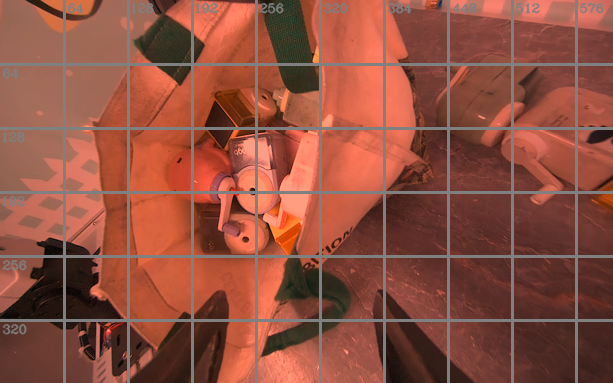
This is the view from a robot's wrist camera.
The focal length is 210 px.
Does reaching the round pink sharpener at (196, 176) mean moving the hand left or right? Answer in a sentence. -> From the hand's current position, the round pink sharpener at (196, 176) is to the left.
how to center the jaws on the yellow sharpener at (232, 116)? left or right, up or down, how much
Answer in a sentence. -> In its own frame, the gripper should go toward the yellow sharpener at (232, 116) by 8.6 cm left and 4.4 cm up.
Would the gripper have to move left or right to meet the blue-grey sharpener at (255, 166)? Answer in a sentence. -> To bring the tool in line with the blue-grey sharpener at (255, 166), nudge it left.
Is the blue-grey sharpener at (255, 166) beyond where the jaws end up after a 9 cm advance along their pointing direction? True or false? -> true
